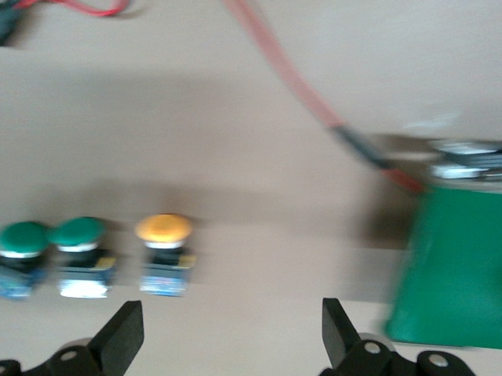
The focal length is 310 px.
Input: In the camera's view, should the gripper head left or right to get from the yellow-capped button at (162,227) to the green button at (81,230)?
Options: right | left
Output: left
Input: Would the test x > width / 2 evaluate to true for the yellow-capped button at (162,227)?
Options: no | yes
Output: no
Input: If the camera pans right, does the green button at (81,230) leave the frame later or earlier than whatever is at the centre right now?
Options: earlier | later
Output: earlier
